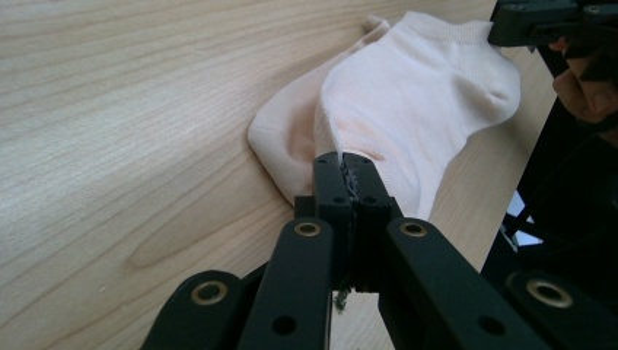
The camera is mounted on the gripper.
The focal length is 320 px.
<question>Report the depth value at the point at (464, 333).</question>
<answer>Looks like 1.8 inches.</answer>
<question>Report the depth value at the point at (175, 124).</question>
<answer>Looks like 4.5 inches.</answer>
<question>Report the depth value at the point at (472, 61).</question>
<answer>Looks like 7.5 inches.</answer>
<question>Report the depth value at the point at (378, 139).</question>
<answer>Looks like 5.1 inches.</answer>
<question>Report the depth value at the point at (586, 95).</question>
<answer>Looks like 9.1 inches.</answer>
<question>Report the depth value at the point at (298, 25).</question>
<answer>Looks like 6.7 inches.</answer>
